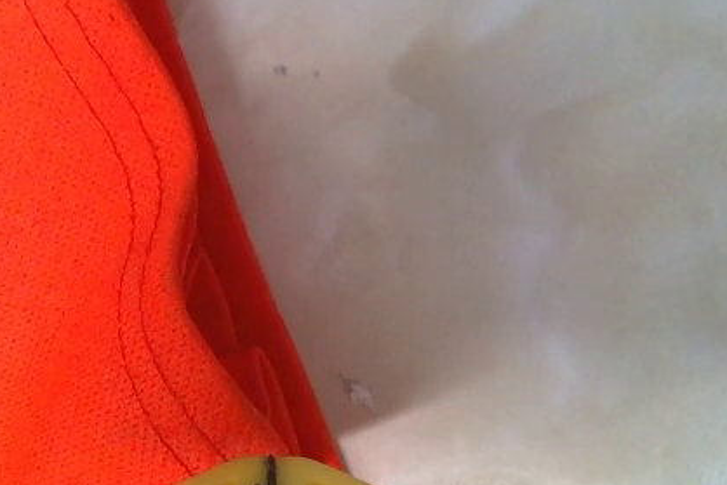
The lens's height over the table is 0.119m.
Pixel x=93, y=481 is 0.019m above the table.
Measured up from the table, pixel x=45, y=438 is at 0.016m.
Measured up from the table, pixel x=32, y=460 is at 0.015m.
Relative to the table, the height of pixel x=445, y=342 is 0.000m.
